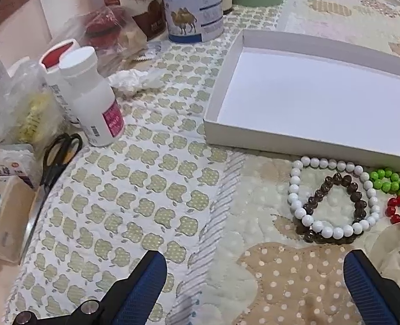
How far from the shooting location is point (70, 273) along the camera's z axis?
20.7cm

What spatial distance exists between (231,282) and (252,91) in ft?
0.729

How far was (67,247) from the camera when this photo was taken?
0.223m

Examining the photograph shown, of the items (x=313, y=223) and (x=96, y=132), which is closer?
(x=313, y=223)

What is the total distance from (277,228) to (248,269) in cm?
4.3

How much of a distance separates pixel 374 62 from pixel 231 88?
0.748ft

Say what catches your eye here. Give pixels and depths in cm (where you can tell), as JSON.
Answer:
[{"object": "empty white tray", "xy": [238, 129], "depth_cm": 23.4}, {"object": "brown bead bracelet", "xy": [335, 182]}, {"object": "green bead bracelet", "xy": [399, 186]}, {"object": "desk", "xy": [179, 195], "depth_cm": 23.9}]

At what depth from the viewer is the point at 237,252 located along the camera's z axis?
0.657 ft

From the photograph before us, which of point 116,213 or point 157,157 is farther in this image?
point 157,157

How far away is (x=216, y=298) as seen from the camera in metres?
0.182

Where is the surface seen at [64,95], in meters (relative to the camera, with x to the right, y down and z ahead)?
(-0.162, -0.079, 0.269)

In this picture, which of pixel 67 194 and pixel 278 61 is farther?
pixel 278 61

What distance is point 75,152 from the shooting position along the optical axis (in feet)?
0.939

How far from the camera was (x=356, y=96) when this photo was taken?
0.935 ft

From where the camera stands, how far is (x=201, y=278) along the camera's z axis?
19.2 centimetres

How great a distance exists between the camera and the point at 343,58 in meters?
0.329

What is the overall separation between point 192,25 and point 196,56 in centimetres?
5.9

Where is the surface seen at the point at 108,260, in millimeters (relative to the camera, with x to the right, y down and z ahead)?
(-86, 83, 211)
